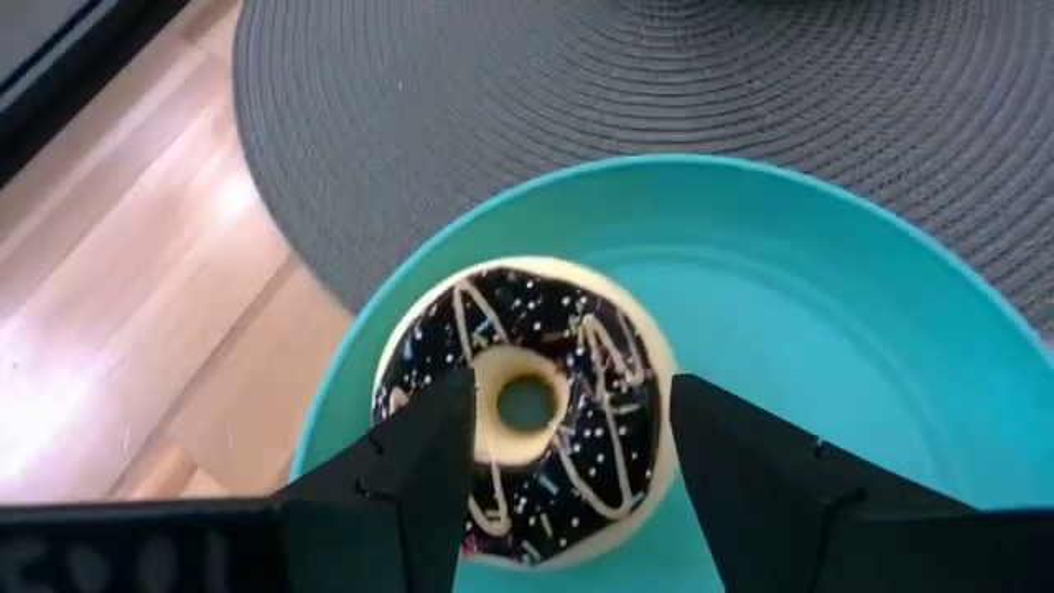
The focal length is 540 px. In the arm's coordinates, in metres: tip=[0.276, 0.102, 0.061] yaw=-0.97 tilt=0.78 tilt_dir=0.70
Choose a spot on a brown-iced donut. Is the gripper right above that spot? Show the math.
Brown-iced donut: pixel (526, 410)
Where the gripper would land: (582, 419)
Error right in the image ≈ -0.016 m
Error up in the image ≈ 0.005 m
Image right, in the arm's axes = (cos(yaw), sin(yaw)) = (cos(-0.97), sin(-0.97)) = (0.565, -0.825)
Image up, in the arm's axes = (-sin(yaw), cos(yaw)) = (0.825, 0.565)
Move = error right · image right + error up · image up = -0.016 · (0.565, -0.825) + 0.005 · (0.825, 0.565) = (-0.005, 0.016) m
Goal = tip + move = (0.276, 0.102) + (-0.005, 0.016) = (0.271, 0.118) m
Distance to move = √((-0.005)² + 0.016²) = 0.017 m
Lined up (within 0.02 m)? 0.017 < 0.02, so yes
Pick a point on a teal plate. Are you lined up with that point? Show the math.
Teal plate: pixel (857, 330)
Where the gripper would land: (582, 419)
Error right in the image ≈ 0.081 m
Error up in the image ≈ 0.029 m
Image right, in the arm's axes = (cos(yaw), sin(yaw)) = (cos(-0.97), sin(-0.97)) = (0.565, -0.825)
Image up, in the arm's axes = (-sin(yaw), cos(yaw)) = (0.825, 0.565)
Move = error right · image right + error up · image up = 0.081 · (0.565, -0.825) + 0.029 · (0.825, 0.565) = (0.070, -0.050) m
Goal = tip + move = (0.276, 0.102) + (0.070, -0.050) = (0.346, 0.052) m
Distance to move = √(0.070² + (-0.050)²) = 0.086 m
Lined up (within 0.02 m)? 0.086 ≥ 0.02, so no
